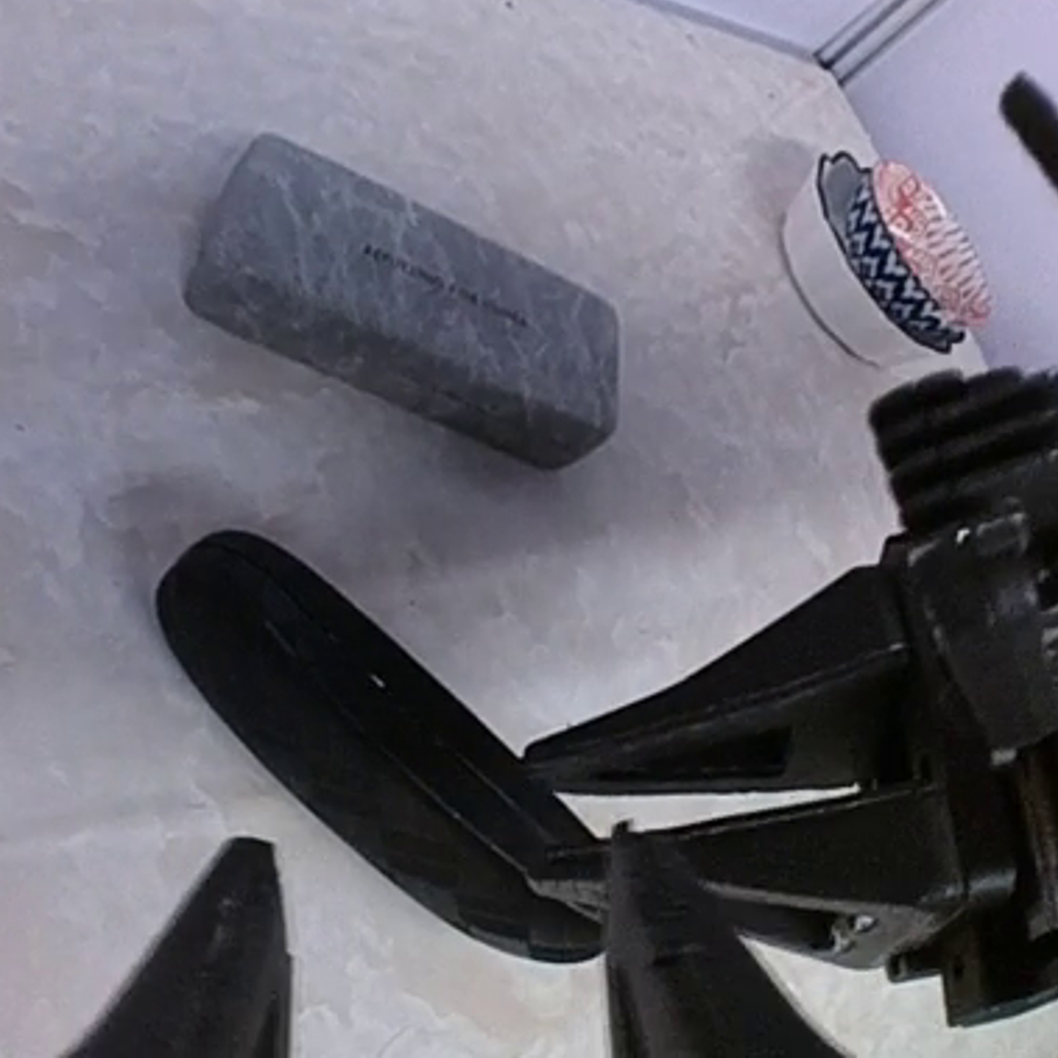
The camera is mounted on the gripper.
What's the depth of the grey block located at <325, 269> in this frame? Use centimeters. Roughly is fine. approx. 32 cm
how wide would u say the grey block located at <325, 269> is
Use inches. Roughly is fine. approx. 3 in
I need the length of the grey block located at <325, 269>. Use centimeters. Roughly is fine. approx. 16 cm
